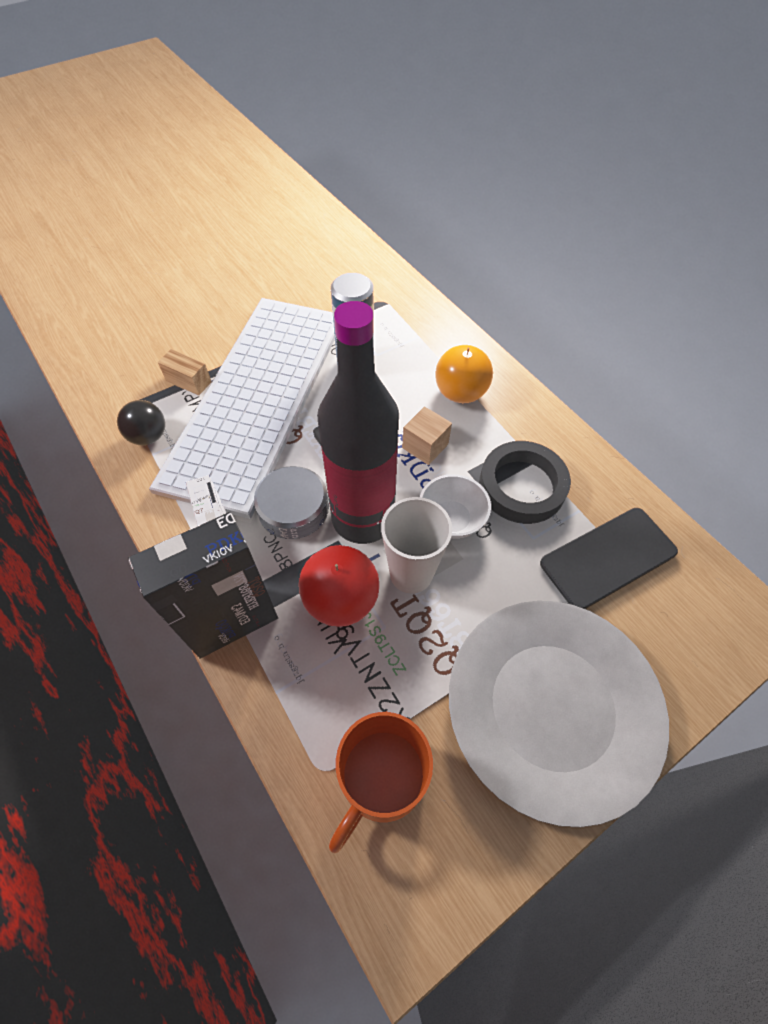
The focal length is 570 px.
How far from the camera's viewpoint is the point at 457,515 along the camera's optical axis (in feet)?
2.26

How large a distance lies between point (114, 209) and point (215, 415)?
54.3 centimetres

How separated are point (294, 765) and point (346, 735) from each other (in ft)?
0.34

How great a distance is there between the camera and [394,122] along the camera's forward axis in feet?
9.02

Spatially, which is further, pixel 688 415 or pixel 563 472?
pixel 688 415

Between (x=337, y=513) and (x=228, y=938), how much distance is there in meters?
0.95

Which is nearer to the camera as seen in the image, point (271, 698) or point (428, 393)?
point (271, 698)

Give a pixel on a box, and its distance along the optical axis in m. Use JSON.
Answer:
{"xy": [205, 585], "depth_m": 0.490}

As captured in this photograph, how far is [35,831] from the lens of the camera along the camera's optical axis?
65.8 centimetres

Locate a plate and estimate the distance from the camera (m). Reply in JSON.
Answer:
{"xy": [558, 713], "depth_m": 0.572}

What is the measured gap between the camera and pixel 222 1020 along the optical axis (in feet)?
2.79

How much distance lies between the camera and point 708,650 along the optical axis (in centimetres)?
61.3

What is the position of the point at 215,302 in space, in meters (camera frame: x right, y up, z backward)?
(-0.260, 0.323, -0.886)

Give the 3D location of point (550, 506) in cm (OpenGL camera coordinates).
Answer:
(19.5, 0.6, -67.2)

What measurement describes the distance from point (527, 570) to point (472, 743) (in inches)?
8.04

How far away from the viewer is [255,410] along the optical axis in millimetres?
751

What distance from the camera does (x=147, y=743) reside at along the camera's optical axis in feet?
4.29

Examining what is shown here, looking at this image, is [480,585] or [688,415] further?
[688,415]

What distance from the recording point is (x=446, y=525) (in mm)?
569
